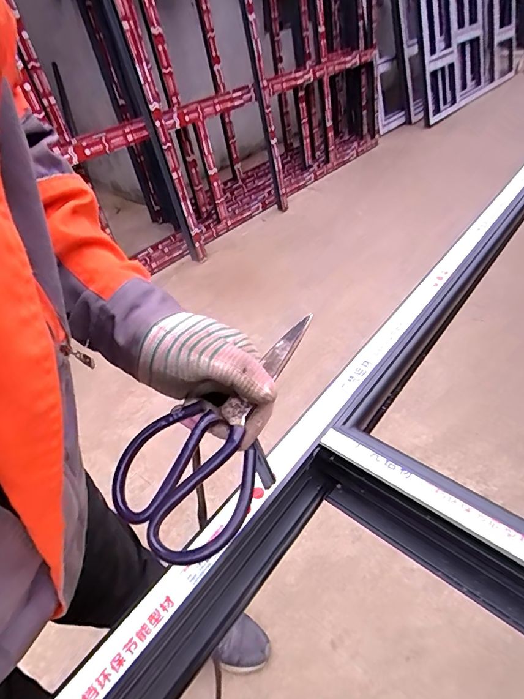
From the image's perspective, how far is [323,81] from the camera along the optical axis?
236.6 centimetres

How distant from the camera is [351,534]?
1.137 meters

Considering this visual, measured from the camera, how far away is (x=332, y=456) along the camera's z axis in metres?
0.444

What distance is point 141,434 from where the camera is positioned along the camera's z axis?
0.321 metres

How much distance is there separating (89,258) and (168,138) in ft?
5.522

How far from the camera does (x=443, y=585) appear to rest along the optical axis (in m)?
1.019

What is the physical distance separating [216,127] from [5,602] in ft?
8.729

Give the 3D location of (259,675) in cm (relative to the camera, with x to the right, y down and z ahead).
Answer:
(-0.5, 74.5, 93.7)

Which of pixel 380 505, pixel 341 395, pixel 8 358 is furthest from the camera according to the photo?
pixel 341 395

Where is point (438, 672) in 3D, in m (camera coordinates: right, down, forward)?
(0.392, 0.719, 0.910)

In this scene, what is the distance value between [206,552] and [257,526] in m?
0.190

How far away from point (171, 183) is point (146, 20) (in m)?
0.668

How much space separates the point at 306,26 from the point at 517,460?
236.5cm

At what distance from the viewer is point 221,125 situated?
2431mm

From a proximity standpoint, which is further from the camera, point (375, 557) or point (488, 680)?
point (375, 557)

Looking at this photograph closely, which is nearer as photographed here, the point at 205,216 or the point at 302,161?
the point at 205,216

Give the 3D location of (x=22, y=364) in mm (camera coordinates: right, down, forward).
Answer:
(-98, 6, 167)

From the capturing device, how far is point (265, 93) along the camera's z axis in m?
2.104

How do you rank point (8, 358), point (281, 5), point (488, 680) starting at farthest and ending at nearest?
1. point (281, 5)
2. point (488, 680)
3. point (8, 358)

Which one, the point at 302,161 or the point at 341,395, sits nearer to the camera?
the point at 341,395

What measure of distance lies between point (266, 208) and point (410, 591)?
202.7cm

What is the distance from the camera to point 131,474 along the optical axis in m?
1.332

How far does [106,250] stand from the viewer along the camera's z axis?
1.103 ft
